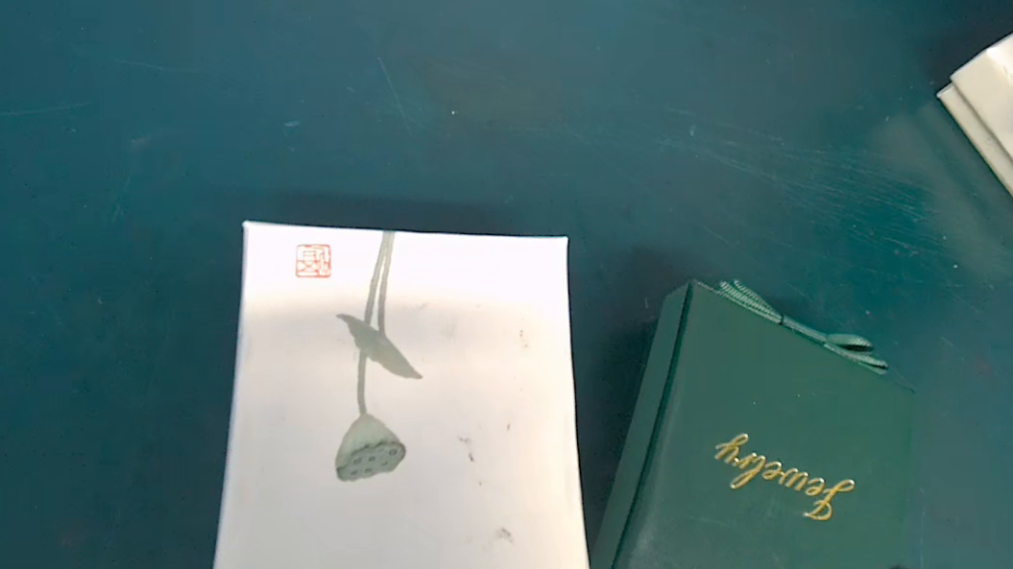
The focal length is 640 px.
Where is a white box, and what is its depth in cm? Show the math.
Position in the image: (404, 478)
Edges: (231, 421), (572, 398)
Span in pixels = √((572 - 231)² + (421 - 398)²) = 342 px
Real span ≈ 8.2 cm
Distance = focal length × real span / span in pixels = 640 × 8.2 / 342 = 15.3 cm
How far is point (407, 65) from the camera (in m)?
0.230
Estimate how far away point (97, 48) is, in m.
0.204
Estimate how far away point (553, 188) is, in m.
0.229
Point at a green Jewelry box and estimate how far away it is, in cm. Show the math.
Position in the image: (750, 530)
Edges: (626, 441), (903, 519)
Span in pixels = √((903 - 626)² + (519 - 441)²) = 288 px
Real span ≈ 8.4 cm
Distance = focal length × real span / span in pixels = 640 × 8.4 / 288 = 18.7 cm
